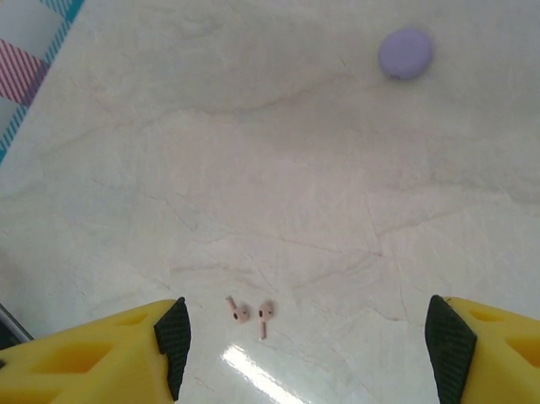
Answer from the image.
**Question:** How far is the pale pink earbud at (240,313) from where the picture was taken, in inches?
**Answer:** 14.1 inches

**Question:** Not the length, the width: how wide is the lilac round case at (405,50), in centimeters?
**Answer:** 5.2 centimeters

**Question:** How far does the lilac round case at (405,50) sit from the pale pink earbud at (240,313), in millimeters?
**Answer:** 299 millimeters

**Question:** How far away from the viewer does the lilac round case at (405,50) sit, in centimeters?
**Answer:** 36.2 centimeters

